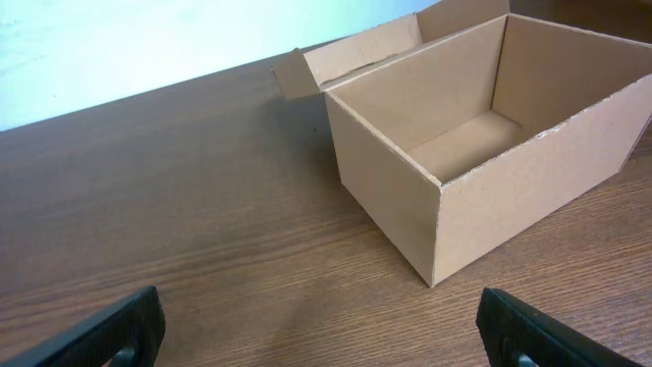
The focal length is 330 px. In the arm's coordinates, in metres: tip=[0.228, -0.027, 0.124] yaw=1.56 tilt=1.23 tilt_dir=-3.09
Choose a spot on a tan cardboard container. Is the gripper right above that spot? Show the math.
Tan cardboard container: pixel (490, 101)
Going straight down, the gripper lands: below the image
Offset right in the image ≈ 0.160 m
Offset up in the image ≈ 0.276 m
Image right, in the arm's axes = (cos(yaw), sin(yaw)) = (cos(1.56), sin(1.56)) = (0.011, 1.000)
Image up, in the arm's axes = (-sin(yaw), cos(yaw)) = (-1.000, 0.011)
Move = offset right · image right + offset up · image up = 0.160 · (0.011, 1.000) + 0.276 · (-1.000, 0.011) = (-0.274, 0.163) m
Target = tip + move = (0.228, -0.027) + (-0.274, 0.163) = (-0.046, 0.136) m
Length of the move = √((-0.274)² + 0.163²) = 0.319 m
Lined up (within 0.02 m)? 0.319 ≥ 0.02, so no
